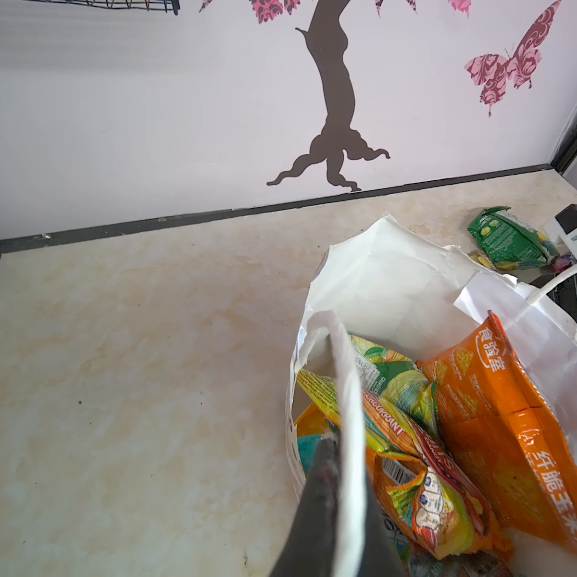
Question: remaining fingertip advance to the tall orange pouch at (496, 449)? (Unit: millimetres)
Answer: Roughly 81 millimetres ahead of the tips.

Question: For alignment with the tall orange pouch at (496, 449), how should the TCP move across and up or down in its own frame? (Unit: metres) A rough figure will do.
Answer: It's 0.11 metres to the right and 0.10 metres down.

